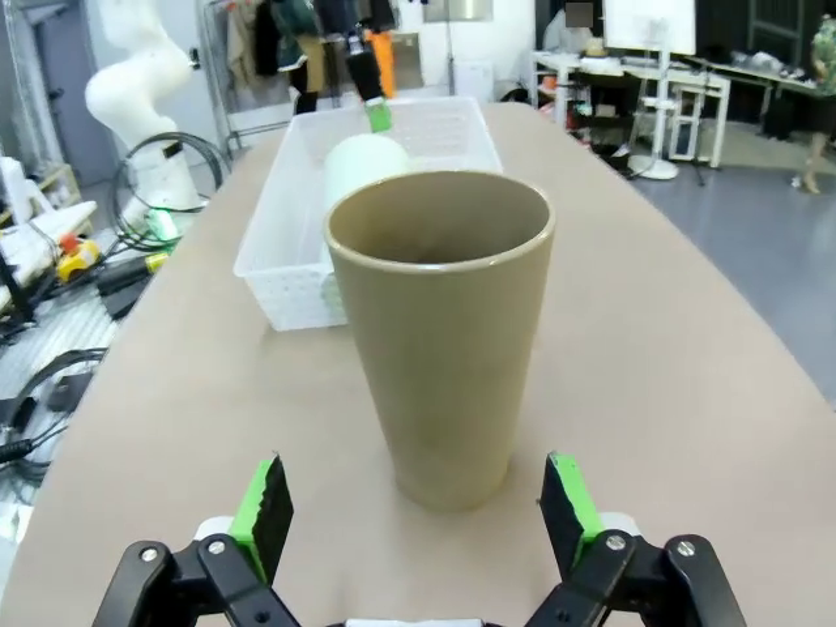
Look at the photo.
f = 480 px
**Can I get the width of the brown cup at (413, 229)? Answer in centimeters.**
7.1 cm or so.

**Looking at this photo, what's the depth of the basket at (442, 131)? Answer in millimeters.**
524 mm or so.

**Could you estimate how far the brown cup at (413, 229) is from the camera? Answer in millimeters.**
About 209 mm from the camera.

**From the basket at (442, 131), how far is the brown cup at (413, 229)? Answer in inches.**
About 14.5 in.

